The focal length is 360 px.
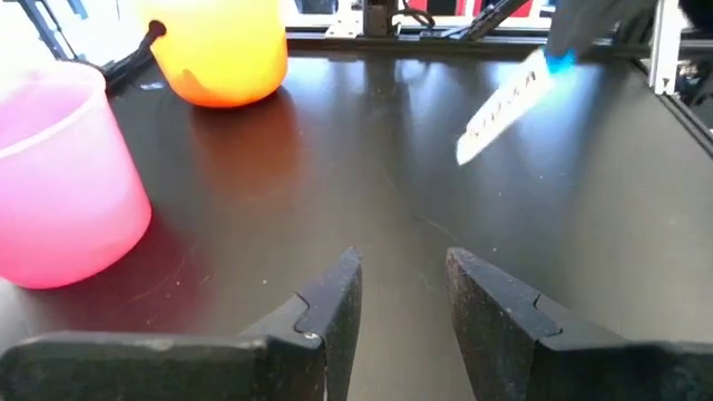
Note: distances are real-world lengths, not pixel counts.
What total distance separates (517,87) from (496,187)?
13.1cm

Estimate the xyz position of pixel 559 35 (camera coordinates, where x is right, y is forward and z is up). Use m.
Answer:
(0.104, 0.185, 0.088)

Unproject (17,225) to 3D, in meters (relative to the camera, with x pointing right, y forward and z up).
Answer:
(-0.205, 0.214, -0.013)

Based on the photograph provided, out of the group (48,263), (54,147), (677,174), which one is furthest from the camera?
(677,174)

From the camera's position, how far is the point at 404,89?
46.3cm

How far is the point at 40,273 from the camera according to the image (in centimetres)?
24.9

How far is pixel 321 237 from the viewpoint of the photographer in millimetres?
290

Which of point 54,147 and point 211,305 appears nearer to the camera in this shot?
point 54,147

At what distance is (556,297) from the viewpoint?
24.3 centimetres

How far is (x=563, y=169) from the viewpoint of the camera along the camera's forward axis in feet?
1.11

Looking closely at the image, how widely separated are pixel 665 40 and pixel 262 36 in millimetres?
486

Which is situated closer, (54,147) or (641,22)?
(54,147)

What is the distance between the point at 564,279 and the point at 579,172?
0.433 feet

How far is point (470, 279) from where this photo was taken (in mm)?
84

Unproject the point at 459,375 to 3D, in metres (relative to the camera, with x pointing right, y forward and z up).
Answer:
(0.058, 0.210, -0.101)

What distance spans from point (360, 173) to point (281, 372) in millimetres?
310

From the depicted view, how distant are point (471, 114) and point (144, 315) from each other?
372 mm

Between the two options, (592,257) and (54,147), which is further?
(592,257)

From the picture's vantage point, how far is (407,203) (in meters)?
0.32

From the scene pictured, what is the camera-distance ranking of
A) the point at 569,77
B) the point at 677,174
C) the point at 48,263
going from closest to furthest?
the point at 48,263
the point at 677,174
the point at 569,77

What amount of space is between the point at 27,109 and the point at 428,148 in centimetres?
34.7

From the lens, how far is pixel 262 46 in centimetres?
39.7

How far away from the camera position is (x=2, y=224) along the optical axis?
21.0 cm
